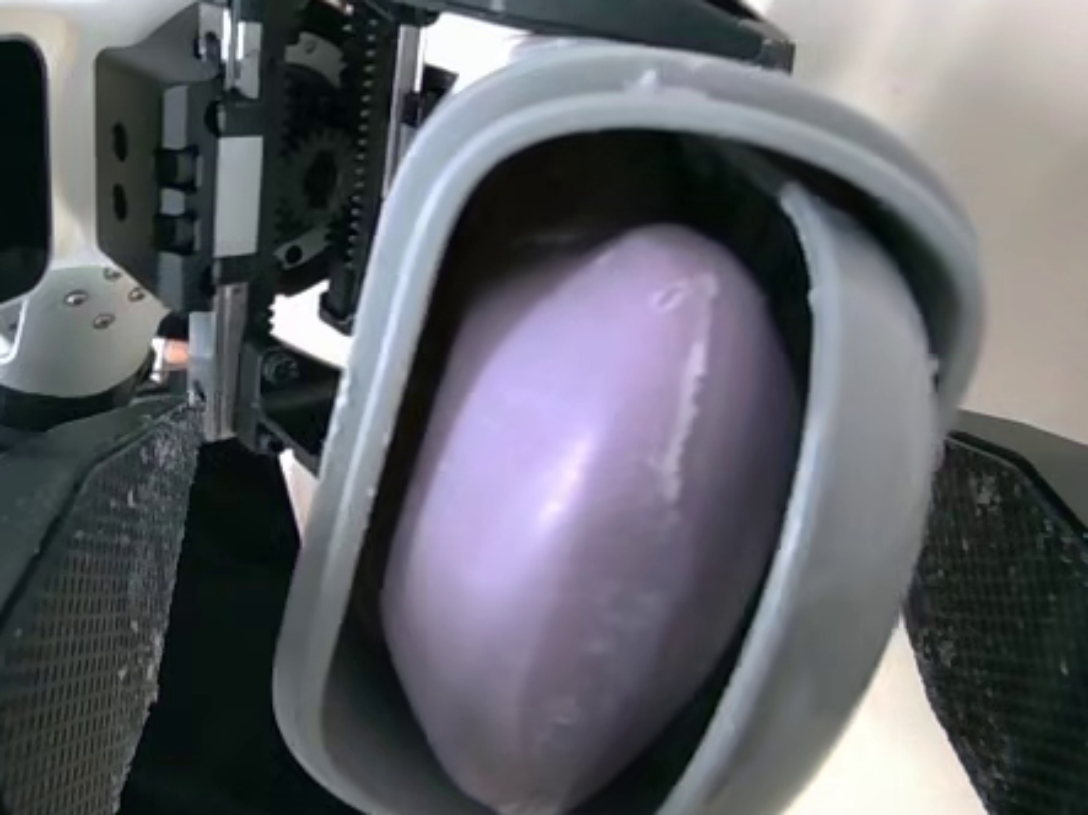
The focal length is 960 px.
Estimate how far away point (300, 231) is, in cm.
17.5
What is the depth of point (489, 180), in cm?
7.2
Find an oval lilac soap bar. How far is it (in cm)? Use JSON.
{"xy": [588, 531], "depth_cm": 5.8}
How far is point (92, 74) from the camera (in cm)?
15.8
